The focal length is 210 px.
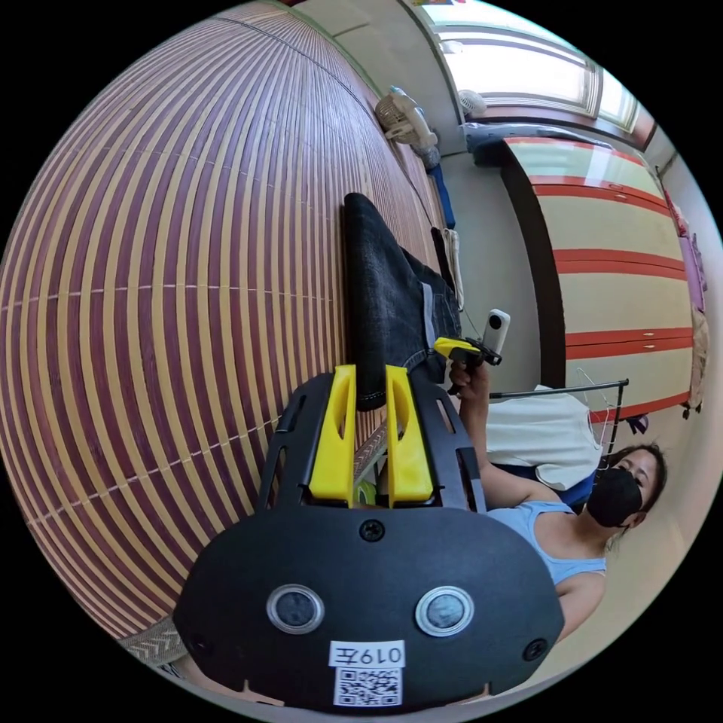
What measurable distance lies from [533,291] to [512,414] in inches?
60.29

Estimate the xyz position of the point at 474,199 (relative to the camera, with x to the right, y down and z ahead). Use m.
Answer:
(1.177, -1.800, 1.691)

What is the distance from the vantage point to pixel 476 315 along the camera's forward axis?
2020mm

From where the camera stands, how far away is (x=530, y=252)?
154.4 cm

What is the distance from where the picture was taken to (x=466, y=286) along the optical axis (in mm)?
2003

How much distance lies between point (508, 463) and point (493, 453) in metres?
0.098

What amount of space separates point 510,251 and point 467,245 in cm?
47.2

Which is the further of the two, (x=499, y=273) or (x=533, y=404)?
(x=499, y=273)

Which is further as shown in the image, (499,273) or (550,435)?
(499,273)

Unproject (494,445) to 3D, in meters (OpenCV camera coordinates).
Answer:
(0.681, 0.429, 0.958)

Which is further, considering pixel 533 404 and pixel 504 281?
pixel 504 281

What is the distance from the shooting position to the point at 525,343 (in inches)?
72.98

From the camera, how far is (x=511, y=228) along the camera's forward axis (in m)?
1.632

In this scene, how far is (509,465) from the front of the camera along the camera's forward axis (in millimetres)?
840

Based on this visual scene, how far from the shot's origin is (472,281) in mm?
1960

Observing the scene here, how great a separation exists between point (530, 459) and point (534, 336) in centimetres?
159.7

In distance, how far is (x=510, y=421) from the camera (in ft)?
3.359

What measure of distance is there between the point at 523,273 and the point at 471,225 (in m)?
0.754

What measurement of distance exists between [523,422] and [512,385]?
4.108 ft

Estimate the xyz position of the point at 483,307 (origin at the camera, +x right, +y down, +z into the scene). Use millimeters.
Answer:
(1222, -601, 1975)

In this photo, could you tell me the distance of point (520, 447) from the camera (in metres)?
0.847
